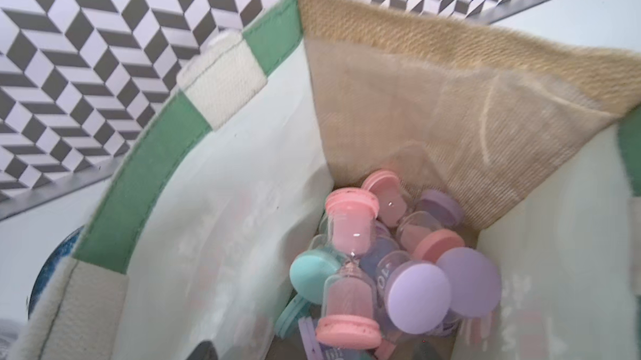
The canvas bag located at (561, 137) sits 19.0 cm from the camera.
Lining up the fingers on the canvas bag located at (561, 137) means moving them 14.5 cm right and 0.4 cm up.
